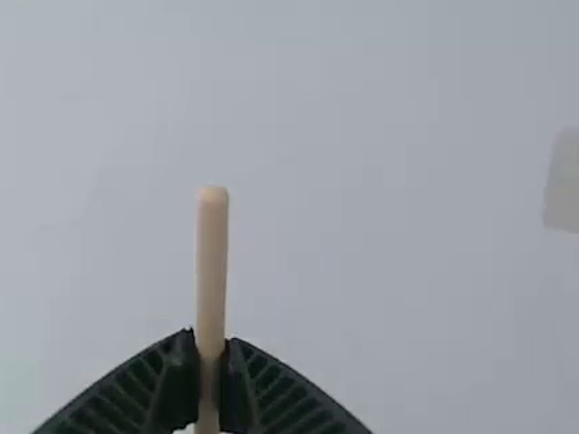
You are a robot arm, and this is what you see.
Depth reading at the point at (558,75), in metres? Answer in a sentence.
The image puts the point at (558,75) at a depth of 0.341 meters.
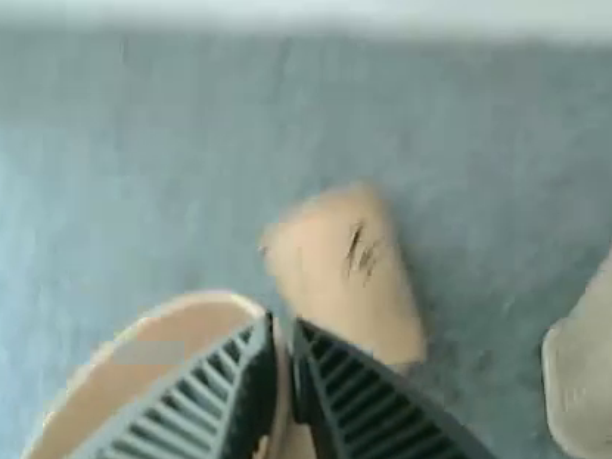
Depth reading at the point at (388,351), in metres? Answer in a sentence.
The image puts the point at (388,351) at a depth of 0.313 meters.
